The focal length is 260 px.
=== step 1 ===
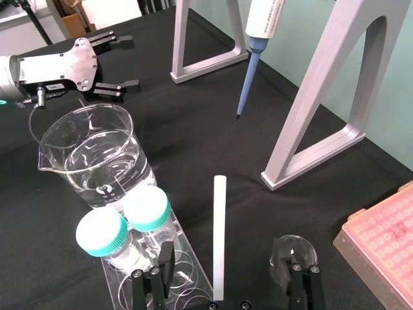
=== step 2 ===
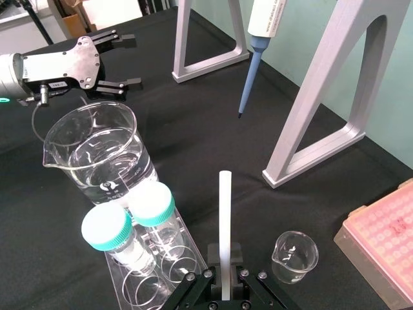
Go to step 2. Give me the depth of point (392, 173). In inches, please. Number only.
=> 12.9
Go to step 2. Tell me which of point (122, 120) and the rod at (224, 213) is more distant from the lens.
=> point (122, 120)
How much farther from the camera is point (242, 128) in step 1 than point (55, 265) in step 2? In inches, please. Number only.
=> 4.2
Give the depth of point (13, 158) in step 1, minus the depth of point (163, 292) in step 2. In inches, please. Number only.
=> 6.1
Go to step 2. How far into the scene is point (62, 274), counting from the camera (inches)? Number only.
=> 11.2
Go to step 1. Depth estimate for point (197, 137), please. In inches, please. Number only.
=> 15.6
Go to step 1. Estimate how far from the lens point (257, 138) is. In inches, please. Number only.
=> 15.1
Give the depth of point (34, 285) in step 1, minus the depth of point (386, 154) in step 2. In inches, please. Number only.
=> -2.6
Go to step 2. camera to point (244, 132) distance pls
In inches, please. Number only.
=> 15.6
